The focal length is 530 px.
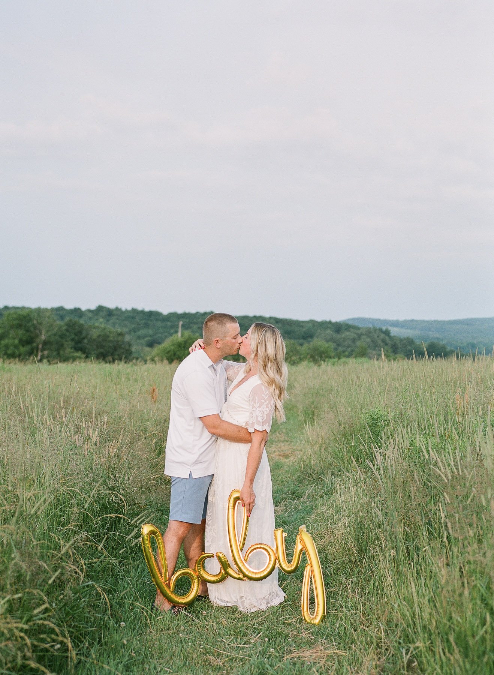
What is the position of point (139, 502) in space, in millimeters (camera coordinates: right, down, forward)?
(-1008, 1544, 4949)

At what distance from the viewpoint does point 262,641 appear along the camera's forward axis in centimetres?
342

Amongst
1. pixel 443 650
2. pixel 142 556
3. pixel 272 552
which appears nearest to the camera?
pixel 443 650

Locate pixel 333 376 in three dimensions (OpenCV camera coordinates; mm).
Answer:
(2157, 973, 13273)

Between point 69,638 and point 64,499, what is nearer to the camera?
point 69,638

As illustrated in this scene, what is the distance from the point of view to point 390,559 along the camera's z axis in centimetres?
340

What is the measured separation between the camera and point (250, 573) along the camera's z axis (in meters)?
3.64

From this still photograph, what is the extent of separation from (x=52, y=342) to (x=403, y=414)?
53.0m

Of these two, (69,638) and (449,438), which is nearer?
(69,638)

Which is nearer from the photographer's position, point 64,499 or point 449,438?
point 64,499

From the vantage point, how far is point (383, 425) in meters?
6.15

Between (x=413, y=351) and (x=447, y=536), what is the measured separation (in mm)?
4901

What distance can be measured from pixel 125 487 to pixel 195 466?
1118 millimetres

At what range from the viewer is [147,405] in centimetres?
800

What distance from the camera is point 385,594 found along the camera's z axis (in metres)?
3.35

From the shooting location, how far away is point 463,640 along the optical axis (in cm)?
246

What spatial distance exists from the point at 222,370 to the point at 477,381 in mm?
3505

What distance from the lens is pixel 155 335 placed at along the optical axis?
6638cm

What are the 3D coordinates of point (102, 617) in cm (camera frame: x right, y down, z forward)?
(-94, 181, 344)

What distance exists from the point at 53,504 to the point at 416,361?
6.38 meters

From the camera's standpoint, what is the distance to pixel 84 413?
6.55 m

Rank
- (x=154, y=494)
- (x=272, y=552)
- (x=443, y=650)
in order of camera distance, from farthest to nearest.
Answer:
(x=154, y=494) → (x=272, y=552) → (x=443, y=650)

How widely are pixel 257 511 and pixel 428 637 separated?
1.61 meters
